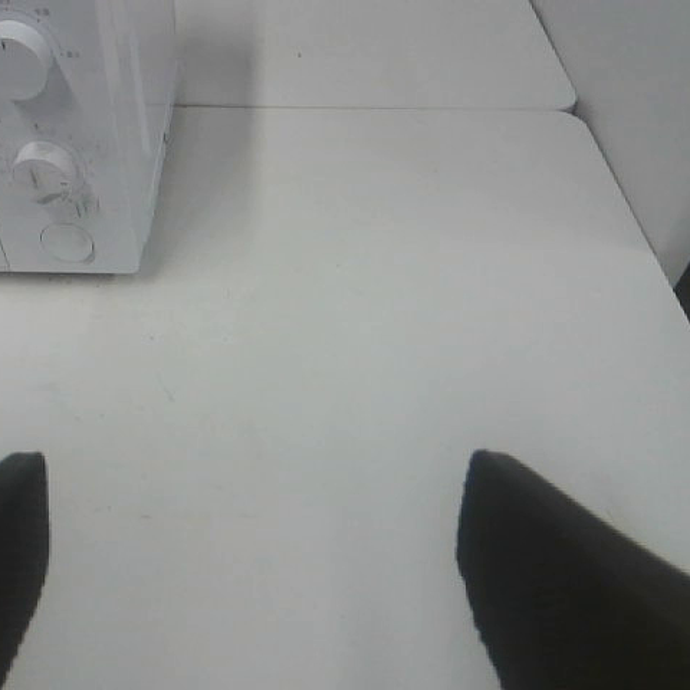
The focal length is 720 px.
1. To push the round button near (69,243) aside, should the gripper travel along the left or right part of the frame?
A. right B. left
B.
2. Which of the white dial near (15,53) or the round button near (69,243) would a wiper moving downward from the image's top border reach sooner?
A. the round button B. the white dial
B.
